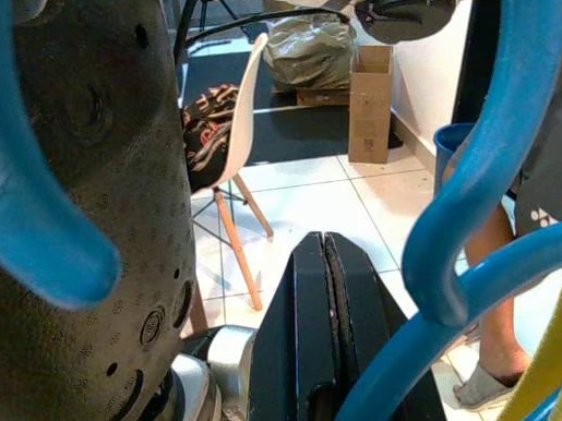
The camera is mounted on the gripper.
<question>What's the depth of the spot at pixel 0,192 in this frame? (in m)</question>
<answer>0.067</answer>
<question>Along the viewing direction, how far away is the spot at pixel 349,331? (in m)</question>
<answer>0.074</answer>
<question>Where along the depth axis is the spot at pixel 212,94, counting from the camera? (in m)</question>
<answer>1.077</answer>
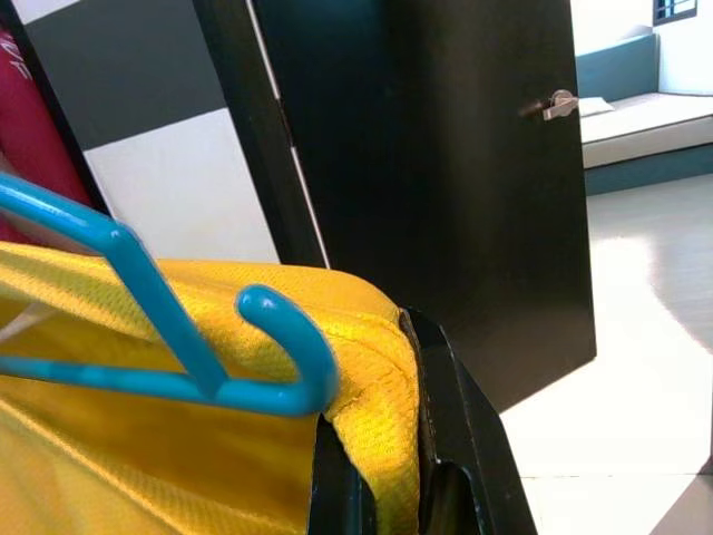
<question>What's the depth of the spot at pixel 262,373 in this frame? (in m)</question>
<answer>0.074</answer>
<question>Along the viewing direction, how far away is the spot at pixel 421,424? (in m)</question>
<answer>0.067</answer>
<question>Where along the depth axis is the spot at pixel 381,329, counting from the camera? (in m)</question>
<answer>0.076</answer>
